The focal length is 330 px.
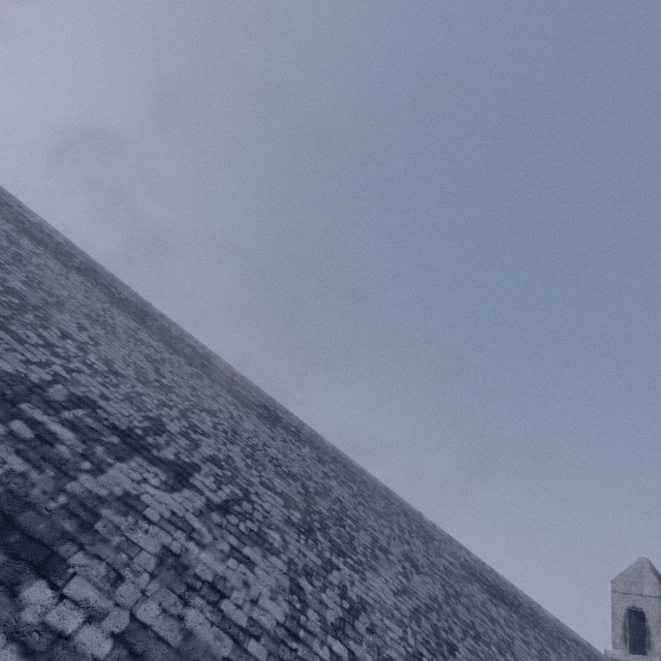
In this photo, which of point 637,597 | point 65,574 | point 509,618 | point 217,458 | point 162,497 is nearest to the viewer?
point 65,574

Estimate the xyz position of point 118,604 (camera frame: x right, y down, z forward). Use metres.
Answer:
(-2.19, 2.83, 3.41)

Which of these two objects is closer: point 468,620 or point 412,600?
point 412,600

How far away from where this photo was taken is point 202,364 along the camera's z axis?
9977 millimetres

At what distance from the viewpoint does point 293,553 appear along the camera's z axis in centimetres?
560

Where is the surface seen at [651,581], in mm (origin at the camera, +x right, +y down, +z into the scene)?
(11462, 8989, 11812)

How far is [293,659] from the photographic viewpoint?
4090 millimetres

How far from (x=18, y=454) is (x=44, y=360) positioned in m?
2.30

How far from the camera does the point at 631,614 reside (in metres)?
11.8

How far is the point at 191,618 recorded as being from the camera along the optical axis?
3740 mm

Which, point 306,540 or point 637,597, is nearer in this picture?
point 306,540

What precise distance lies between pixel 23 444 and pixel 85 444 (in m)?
0.72

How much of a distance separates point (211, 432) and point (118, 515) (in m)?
2.99

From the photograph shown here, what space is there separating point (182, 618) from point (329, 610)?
239 centimetres

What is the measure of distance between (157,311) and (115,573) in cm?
835

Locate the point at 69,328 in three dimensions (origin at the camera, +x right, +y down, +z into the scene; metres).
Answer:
(-5.59, -0.03, 7.09)

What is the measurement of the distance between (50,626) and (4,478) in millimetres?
1683

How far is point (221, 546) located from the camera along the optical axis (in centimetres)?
477

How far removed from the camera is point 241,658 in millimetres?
3723

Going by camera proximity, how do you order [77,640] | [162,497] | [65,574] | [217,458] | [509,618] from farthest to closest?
[509,618] > [217,458] > [162,497] > [65,574] > [77,640]

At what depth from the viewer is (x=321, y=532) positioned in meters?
6.60

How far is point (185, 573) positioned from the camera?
411 centimetres

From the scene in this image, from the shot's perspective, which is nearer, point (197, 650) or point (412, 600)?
point (197, 650)
